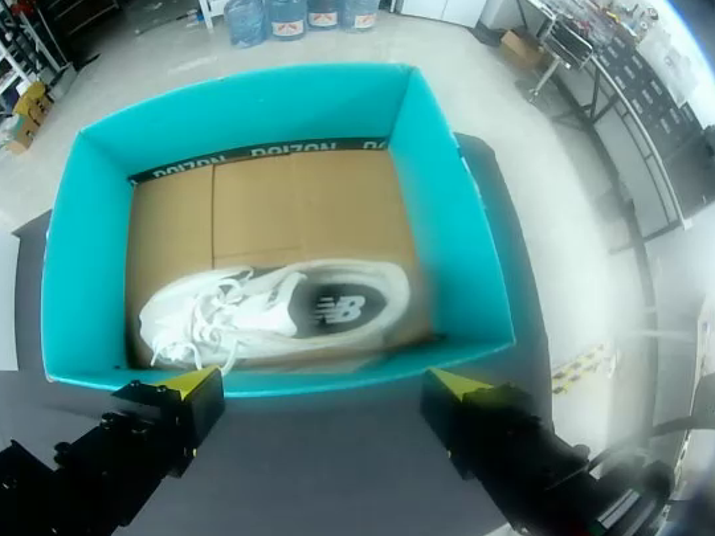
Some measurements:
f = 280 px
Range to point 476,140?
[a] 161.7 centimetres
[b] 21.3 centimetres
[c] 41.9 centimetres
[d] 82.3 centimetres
[c] 41.9 centimetres

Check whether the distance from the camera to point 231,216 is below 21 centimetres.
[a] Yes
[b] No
[b] No

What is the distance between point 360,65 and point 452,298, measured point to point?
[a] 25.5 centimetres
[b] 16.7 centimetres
[a] 25.5 centimetres

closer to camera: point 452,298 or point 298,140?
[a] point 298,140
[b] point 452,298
[b] point 452,298

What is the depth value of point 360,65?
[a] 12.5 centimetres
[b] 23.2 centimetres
[b] 23.2 centimetres

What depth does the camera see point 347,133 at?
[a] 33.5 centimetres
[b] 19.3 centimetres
[a] 33.5 centimetres

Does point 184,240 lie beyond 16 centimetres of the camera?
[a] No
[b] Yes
[b] Yes

